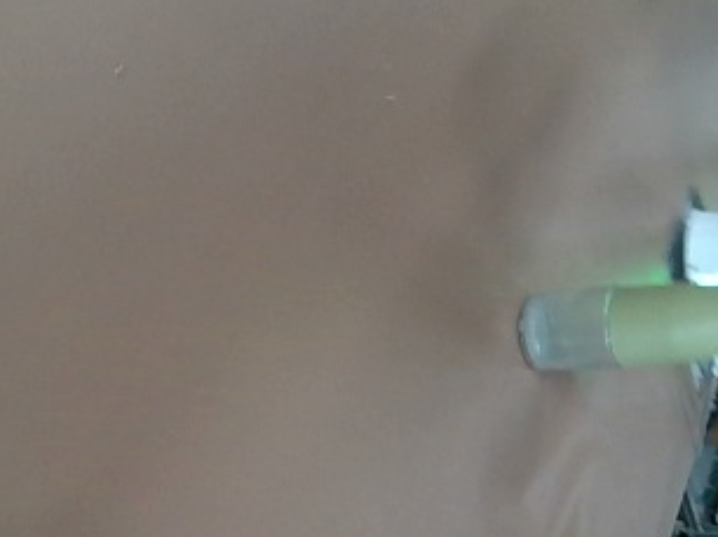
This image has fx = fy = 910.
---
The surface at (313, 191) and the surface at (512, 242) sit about 285 millimeters from each other.
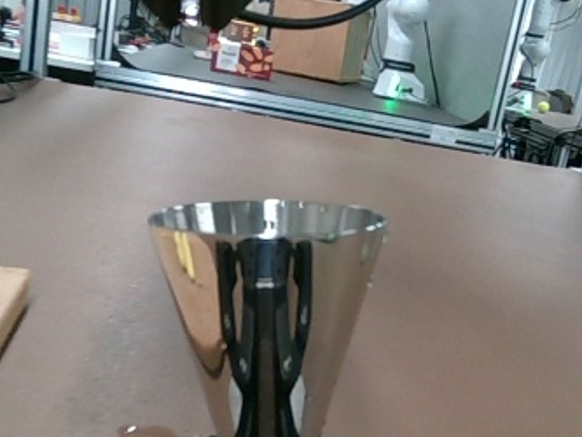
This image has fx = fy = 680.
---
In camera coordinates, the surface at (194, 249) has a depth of 116 millimeters.
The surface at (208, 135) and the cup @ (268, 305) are 974 millimeters apart.
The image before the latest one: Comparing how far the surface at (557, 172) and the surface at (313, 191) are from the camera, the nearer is the surface at (313, 191).
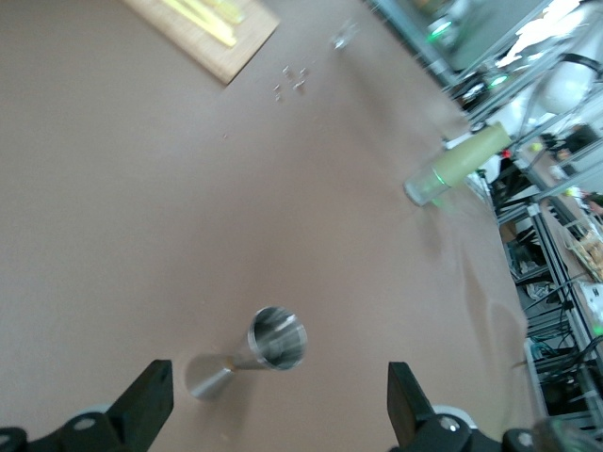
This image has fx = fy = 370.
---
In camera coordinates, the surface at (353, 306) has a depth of 519 millimeters.
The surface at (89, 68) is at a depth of 423 millimeters.
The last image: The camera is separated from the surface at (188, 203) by 420 millimeters.
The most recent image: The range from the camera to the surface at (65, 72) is 399 millimeters.
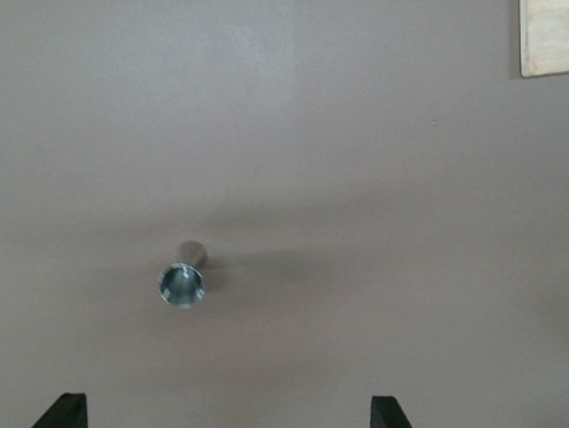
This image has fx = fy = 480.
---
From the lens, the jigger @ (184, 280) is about 520 millimeters away.
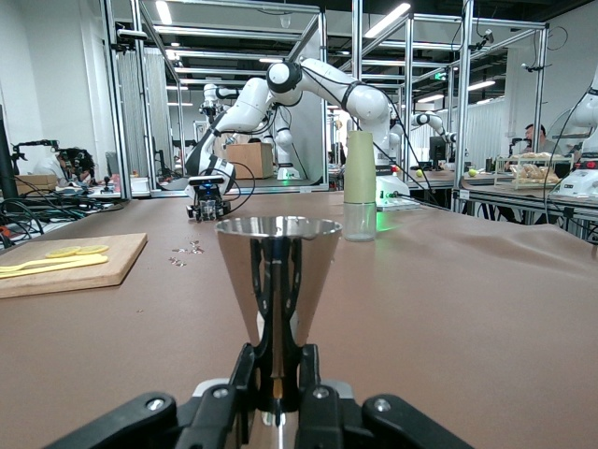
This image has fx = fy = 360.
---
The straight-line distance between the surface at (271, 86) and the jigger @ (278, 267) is 1120 millimeters.
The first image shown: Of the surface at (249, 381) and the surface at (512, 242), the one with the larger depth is the surface at (512, 242).
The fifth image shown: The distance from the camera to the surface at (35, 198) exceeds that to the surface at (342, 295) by 913 millimeters.
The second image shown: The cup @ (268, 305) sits 116 millimeters from the camera.
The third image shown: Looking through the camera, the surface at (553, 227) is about 1844 millimeters away.
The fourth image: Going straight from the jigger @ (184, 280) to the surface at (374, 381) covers 333 millimeters.
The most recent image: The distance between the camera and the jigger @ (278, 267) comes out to 117 millimeters.
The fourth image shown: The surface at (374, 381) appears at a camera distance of 684 millimeters.
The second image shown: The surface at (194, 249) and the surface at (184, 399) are 215 millimeters apart.
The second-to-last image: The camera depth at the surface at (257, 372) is 664 millimeters.
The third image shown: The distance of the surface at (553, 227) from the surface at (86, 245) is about 2111 millimeters.
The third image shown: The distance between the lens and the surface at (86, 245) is 321 millimeters.
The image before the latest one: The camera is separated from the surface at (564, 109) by 624 millimeters.
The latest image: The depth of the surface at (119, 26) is 1674 millimeters.
